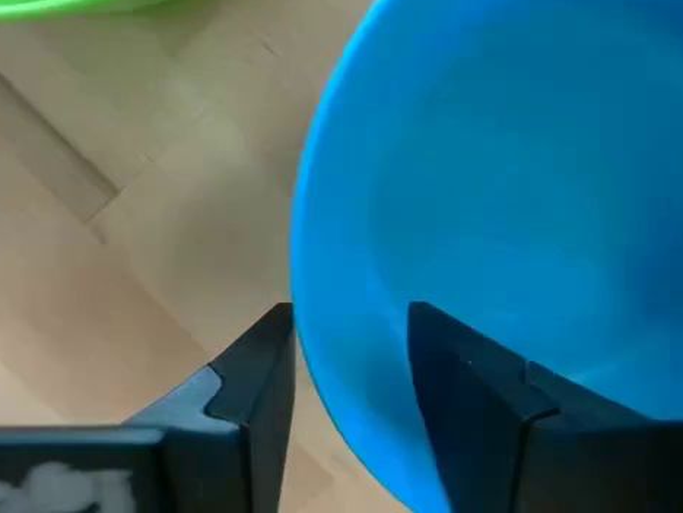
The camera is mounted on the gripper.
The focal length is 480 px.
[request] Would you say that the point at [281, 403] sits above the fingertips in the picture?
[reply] no
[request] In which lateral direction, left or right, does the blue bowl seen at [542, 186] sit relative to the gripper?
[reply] right
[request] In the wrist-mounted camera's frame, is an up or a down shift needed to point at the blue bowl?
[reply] up
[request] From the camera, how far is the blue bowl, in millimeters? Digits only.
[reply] 114
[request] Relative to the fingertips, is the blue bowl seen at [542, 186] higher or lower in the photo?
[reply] higher
